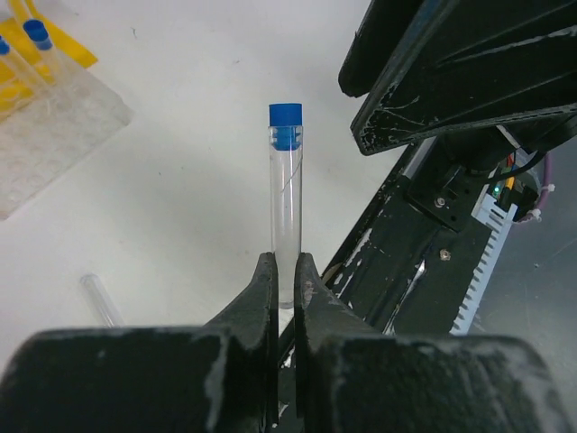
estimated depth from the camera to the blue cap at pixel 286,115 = 12.9 centimetres
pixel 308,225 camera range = 33.1 centimetres
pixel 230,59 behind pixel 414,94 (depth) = 27.4 centimetres
